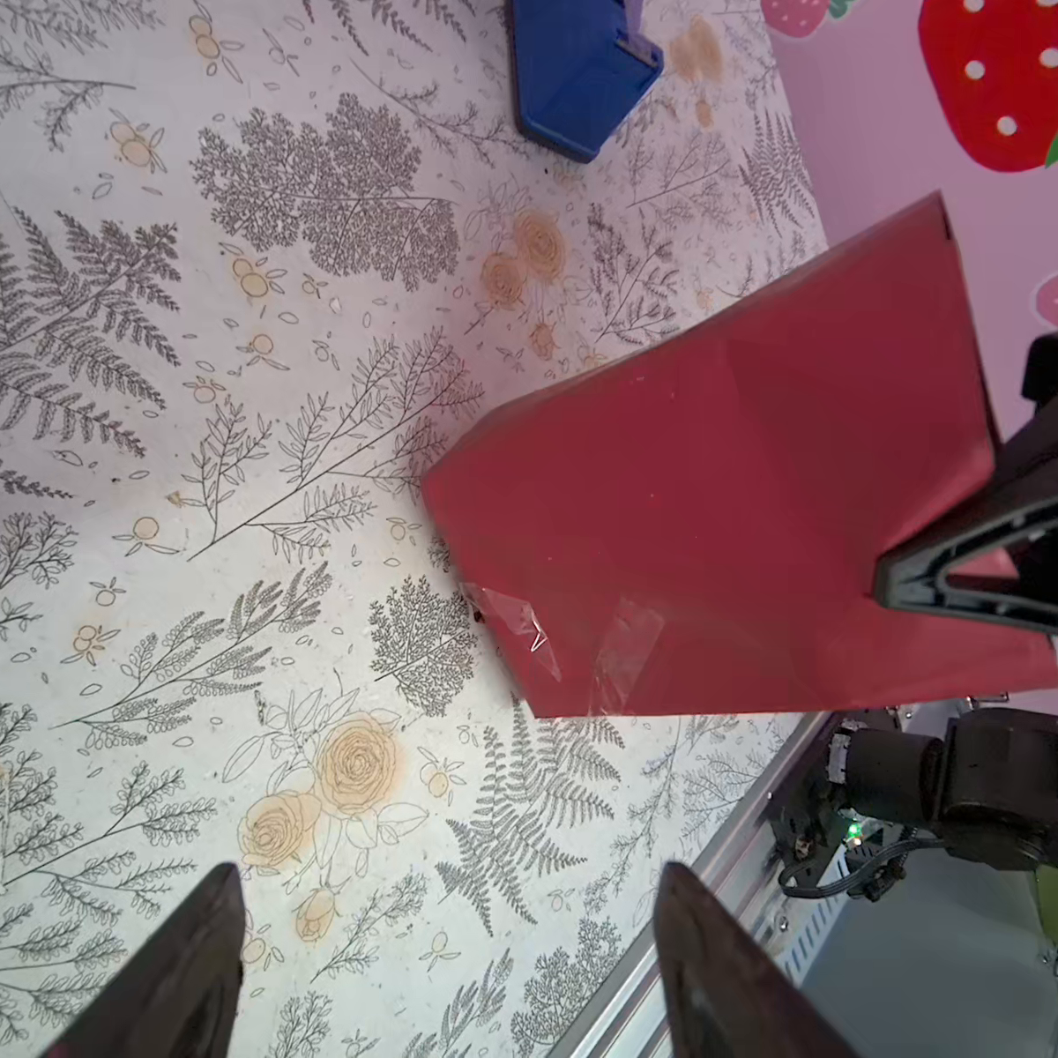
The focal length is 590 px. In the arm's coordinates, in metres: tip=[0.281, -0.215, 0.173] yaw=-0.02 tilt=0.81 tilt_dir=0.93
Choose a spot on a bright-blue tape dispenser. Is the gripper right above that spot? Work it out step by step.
Bright-blue tape dispenser: at (576, 73)
Spot straight below the gripper: (226, 757)
Gap right in the picture ≈ 0.150 m
Gap up in the picture ≈ 0.325 m
Picture right, in the arm's axes = (cos(yaw), sin(yaw)) = (cos(-0.02), sin(-0.02)) = (1.000, -0.020)
Picture up, in the arm's axes = (-sin(yaw), cos(yaw)) = (0.020, 1.000)
Move = gap right × picture right + gap up × picture up = 0.150 × (1.000, -0.020) + 0.325 × (0.020, 1.000) = (0.157, 0.322) m
Target = tip + move = (0.281, -0.215) + (0.157, 0.322) = (0.438, 0.107) m
Length of the move = √(0.157² + 0.322²) = 0.358 m
Lined up (within 0.02 m)? 0.358 ≥ 0.02, so no
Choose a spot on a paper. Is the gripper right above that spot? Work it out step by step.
Paper: at (686, 512)
Spot straight below the gripper: (226, 757)
Gap right in the picture ≈ 0.113 m
Gap up in the picture ≈ 0.079 m
Picture right, in the arm's axes = (cos(yaw), sin(yaw)) = (cos(-0.02), sin(-0.02)) = (1.000, -0.020)
Picture up, in the arm's axes = (-sin(yaw), cos(yaw)) = (0.020, 1.000)
Move = gap right × picture right + gap up × picture up = 0.113 × (1.000, -0.020) + 0.079 × (0.020, 1.000) = (0.115, 0.077) m
Target = tip + move = (0.281, -0.215) + (0.115, 0.077) = (0.396, -0.138) m
Length of the move = √(0.115² + 0.077²) = 0.138 m
Lined up (within 0.02 m)? 0.138 ≥ 0.02, so no
